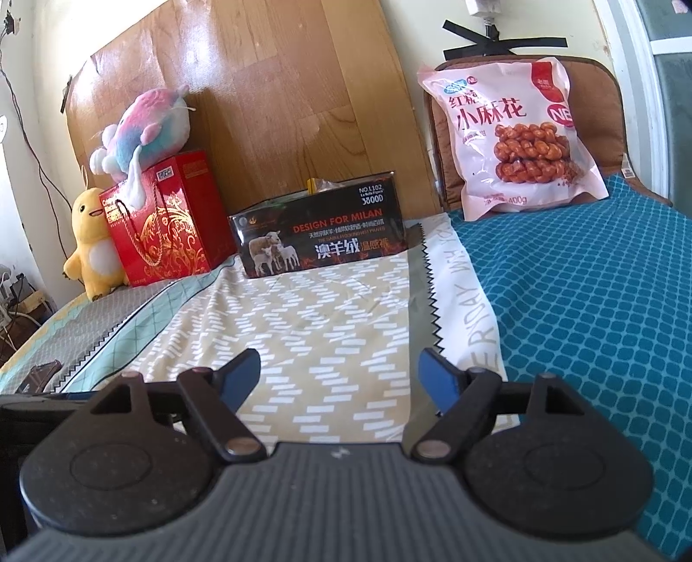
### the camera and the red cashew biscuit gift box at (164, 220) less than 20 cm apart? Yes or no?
no

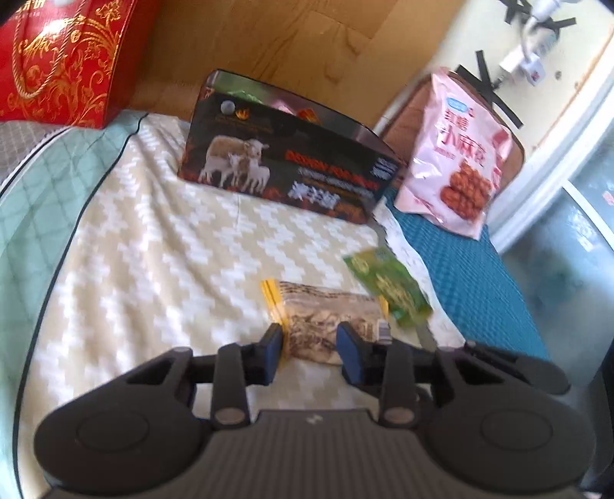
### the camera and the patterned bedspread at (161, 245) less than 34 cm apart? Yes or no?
yes

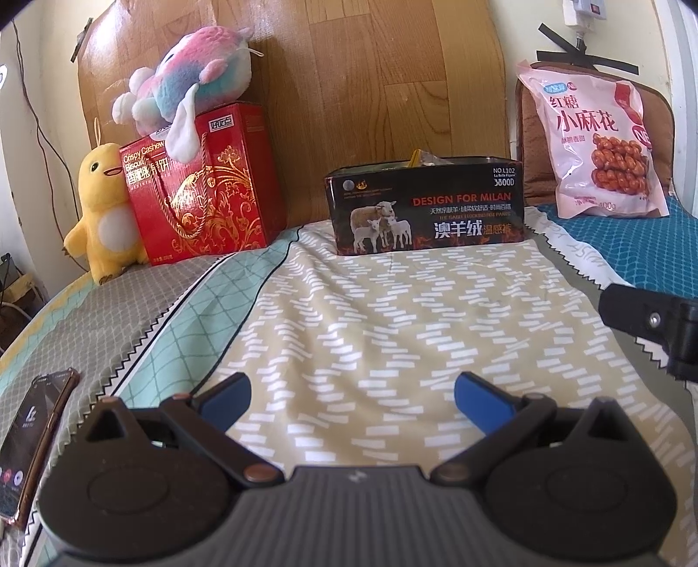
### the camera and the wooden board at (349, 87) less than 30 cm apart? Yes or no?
no

